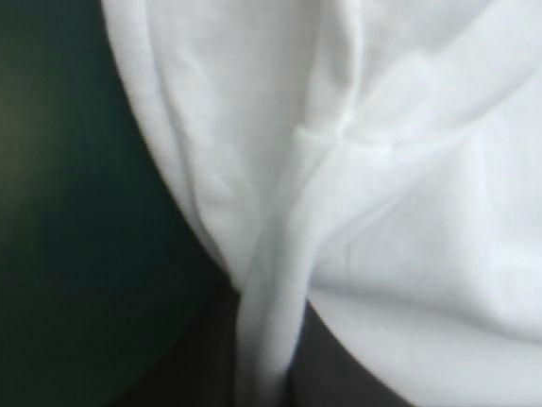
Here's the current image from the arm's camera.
Query: Can you tell how far pixel x=262, y=228 is from the camera? Answer in inches.
Result: 4.2in or so.
Query: Tell me the distance between the camera and pixel x=350, y=316. Answer in inches.
Result: Roughly 4.8in.
Query: Quick one: depth of pixel x=317, y=292? Answer in inches.
Result: Close to 4.6in.
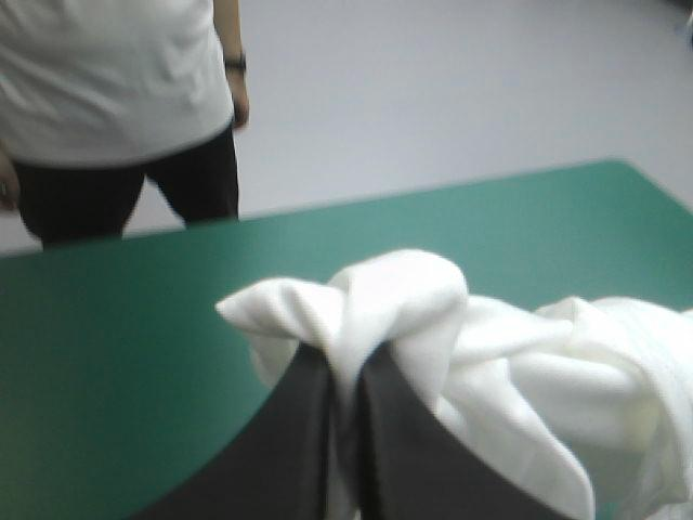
Query: Can you tell how far pixel x=654, y=78 is from the camera? Answer in inches.
Result: 115.4in or so.
Query: Tell me the distance between the camera and pixel x=391, y=73. Answer in inches.
Result: Roughly 109.4in.
Query: Quick one: depth of pixel x=253, y=67? Answer in inches.
Result: Close to 107.9in.
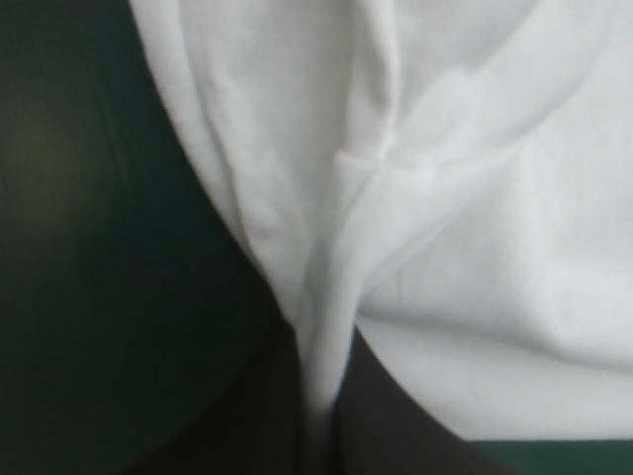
Query: Can you tell how far pixel x=199, y=298 is from the camera? Answer in inches.
Result: 4.5in or so.
Query: Tell me the distance between the camera and pixel x=583, y=342. Answer in inches.
Result: Roughly 4.7in.
Query: Quick one: depth of pixel x=355, y=66? Answer in inches.
Result: Close to 3.9in.
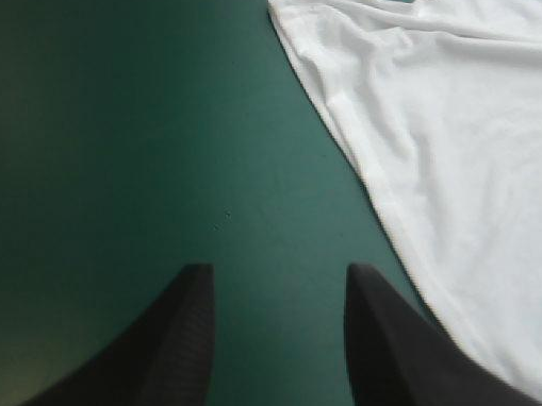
Query: Can you tell how far pixel x=25, y=33 is from the camera? Answer in inches.
Result: 17.0in or so.
Query: Tell me the distance between the camera and pixel x=490, y=347. Answer in inches.
Result: Roughly 15.0in.
Query: Quick one: depth of pixel x=54, y=91? Answer in inches.
Result: Close to 16.5in.
